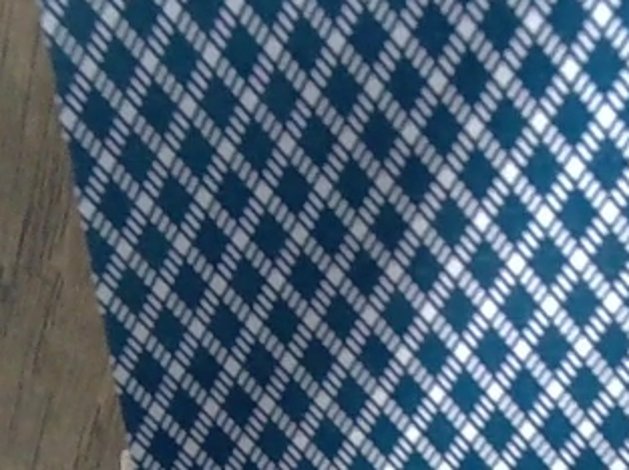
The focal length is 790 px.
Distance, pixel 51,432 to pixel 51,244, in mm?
Roughly 27 mm.

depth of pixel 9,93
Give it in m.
Depth: 0.105 m.

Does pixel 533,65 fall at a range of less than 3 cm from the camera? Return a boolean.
False

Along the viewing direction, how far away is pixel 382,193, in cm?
5.4 cm from the camera.

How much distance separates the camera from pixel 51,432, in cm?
Roughly 11.3 cm from the viewpoint.

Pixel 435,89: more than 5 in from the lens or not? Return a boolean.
False

